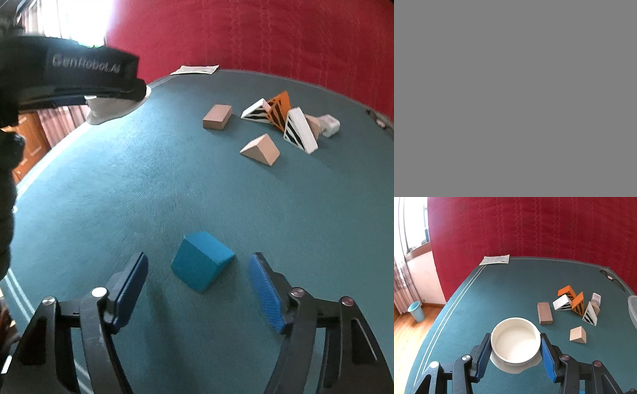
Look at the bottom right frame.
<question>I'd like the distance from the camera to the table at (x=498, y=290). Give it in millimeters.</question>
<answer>351 millimeters</answer>
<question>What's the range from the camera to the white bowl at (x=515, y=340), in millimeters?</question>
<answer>112 millimeters</answer>
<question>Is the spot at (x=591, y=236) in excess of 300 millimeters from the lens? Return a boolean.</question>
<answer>True</answer>
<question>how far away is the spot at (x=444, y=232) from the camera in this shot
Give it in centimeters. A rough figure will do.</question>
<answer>56 centimeters</answer>
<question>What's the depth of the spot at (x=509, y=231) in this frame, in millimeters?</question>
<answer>544 millimeters</answer>
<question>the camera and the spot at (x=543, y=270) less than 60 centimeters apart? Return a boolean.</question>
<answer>True</answer>
